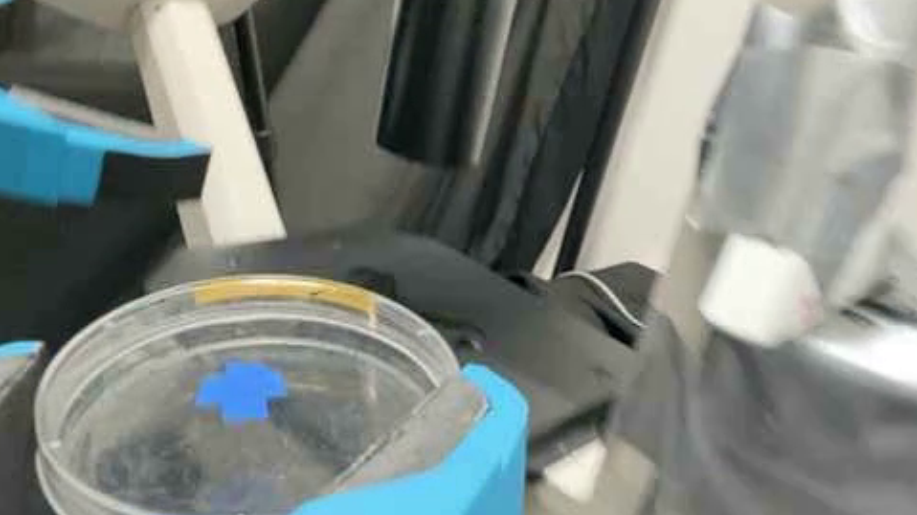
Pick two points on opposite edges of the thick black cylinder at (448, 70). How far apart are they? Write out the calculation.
True span ~ 4.2 cm
Edges: (392, 58), (496, 82)
Span in pixels = sqrt((496 - 392)**2 + (82 - 58)**2) = 107 px
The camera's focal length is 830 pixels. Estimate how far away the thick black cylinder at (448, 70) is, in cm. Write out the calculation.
Distance from the camera = focal length * true span / span in pixels = 830 * 4.2 / 107 = 32.6 cm
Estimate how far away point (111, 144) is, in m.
0.331
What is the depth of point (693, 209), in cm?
26.1
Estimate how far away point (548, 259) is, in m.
1.285
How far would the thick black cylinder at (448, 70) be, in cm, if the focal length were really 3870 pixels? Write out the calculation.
Distance from the camera = focal length * true span / span in pixels = 3870 * 4.2 / 107 = 151.9 cm
